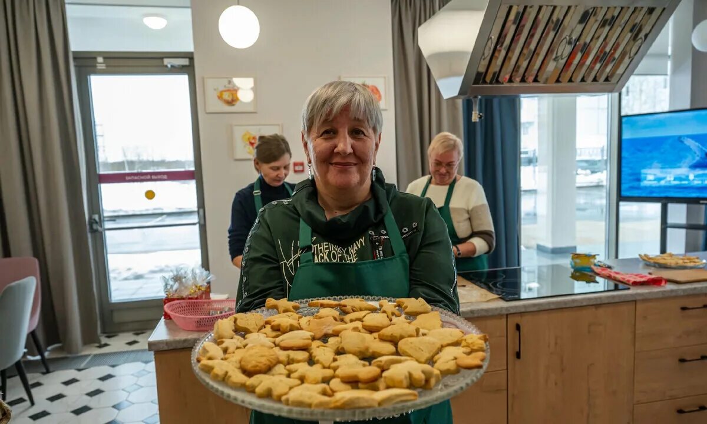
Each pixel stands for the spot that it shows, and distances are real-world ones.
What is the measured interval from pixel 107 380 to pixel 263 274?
107 inches

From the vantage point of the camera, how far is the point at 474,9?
1656 millimetres

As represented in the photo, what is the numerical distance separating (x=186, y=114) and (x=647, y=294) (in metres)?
3.74

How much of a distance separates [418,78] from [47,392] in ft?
11.8

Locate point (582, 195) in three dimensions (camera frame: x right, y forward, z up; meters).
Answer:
(2.78, 5.65, 0.20)

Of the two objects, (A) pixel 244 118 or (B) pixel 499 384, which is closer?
(B) pixel 499 384

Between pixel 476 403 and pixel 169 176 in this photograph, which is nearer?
pixel 476 403

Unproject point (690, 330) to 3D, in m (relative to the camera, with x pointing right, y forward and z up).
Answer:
(1.49, 2.06, -0.52)

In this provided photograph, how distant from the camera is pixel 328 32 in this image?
12.0 ft

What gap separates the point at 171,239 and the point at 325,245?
360 centimetres

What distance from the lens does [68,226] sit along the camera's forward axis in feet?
12.1

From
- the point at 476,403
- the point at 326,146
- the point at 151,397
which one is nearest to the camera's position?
the point at 326,146

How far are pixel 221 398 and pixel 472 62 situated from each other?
1.54 m

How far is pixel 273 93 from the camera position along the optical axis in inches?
142

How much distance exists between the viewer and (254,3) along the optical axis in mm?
3490

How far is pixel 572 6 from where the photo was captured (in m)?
1.69

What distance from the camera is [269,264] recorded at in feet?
3.87

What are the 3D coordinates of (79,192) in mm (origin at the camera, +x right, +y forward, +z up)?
(-2217, 3775, 160)

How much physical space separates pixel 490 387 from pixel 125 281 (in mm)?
3752

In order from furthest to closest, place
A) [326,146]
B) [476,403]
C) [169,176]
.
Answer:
[169,176] → [476,403] → [326,146]

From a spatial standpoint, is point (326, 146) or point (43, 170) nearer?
point (326, 146)

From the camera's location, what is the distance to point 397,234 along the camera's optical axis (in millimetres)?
1201

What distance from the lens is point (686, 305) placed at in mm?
2049
